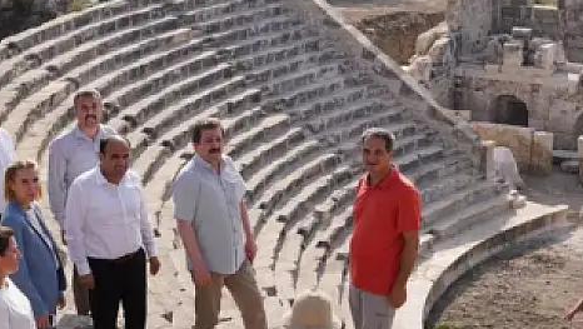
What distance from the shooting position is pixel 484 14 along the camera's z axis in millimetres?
24954

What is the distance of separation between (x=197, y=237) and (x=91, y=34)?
9.43m

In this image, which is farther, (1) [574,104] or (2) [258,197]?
(1) [574,104]

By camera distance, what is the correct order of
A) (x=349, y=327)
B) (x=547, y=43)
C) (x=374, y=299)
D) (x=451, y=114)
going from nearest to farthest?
(x=374, y=299), (x=349, y=327), (x=451, y=114), (x=547, y=43)

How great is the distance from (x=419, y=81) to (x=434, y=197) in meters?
4.50

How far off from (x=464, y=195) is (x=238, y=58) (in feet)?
12.8

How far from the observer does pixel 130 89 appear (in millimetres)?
15753

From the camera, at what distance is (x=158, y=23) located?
17.8 m

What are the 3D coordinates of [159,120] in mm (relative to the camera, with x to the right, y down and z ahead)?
(-1668, -557, 15404)

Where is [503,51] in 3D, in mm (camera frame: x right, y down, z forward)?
(3937, -2090, 22366)

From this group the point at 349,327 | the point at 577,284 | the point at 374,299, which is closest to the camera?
the point at 374,299

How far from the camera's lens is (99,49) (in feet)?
54.3

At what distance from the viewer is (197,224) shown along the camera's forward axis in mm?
7970

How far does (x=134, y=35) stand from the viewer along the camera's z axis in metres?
17.4

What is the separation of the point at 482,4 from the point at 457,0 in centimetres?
166

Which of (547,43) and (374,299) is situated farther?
(547,43)

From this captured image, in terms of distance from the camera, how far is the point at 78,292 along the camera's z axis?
27.1 ft

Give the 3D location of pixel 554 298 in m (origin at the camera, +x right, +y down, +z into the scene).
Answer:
(3.35, 1.70, 15.40)

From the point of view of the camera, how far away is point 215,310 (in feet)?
26.7

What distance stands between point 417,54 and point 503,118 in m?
2.06

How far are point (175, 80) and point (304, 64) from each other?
9.42ft

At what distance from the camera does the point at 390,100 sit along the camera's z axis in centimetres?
1917
